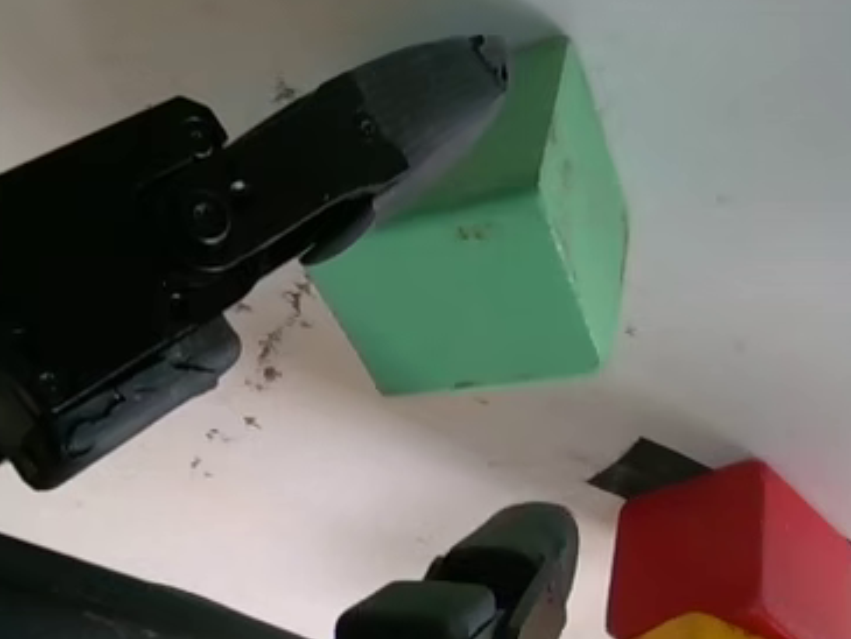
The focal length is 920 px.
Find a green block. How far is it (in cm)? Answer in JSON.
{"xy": [488, 236], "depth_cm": 15.3}
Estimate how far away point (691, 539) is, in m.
0.255
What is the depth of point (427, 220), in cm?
15.5
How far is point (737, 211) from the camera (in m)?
0.193
